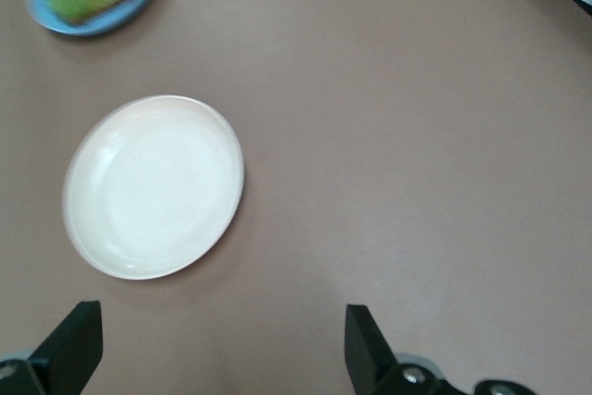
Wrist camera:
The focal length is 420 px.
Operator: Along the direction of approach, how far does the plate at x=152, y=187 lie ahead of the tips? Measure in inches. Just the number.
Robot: 11.3
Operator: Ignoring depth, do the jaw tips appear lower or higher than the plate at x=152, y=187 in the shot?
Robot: lower
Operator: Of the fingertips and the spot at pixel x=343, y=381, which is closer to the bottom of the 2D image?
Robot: the spot at pixel x=343, y=381
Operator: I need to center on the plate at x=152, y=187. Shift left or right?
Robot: left
